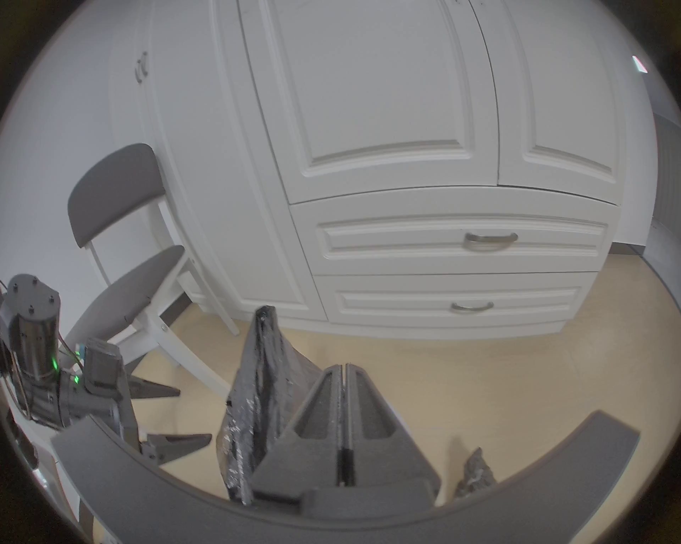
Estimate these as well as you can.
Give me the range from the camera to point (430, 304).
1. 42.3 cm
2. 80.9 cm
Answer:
1
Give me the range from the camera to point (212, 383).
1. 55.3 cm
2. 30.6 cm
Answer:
2
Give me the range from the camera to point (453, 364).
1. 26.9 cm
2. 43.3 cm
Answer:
2
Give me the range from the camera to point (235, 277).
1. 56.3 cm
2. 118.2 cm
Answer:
1
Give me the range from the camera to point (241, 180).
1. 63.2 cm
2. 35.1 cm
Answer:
2
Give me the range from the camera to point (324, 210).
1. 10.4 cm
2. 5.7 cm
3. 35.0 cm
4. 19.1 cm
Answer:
3
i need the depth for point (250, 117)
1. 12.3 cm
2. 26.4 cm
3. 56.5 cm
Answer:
2
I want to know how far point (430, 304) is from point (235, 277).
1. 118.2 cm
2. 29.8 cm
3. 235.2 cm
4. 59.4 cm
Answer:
4
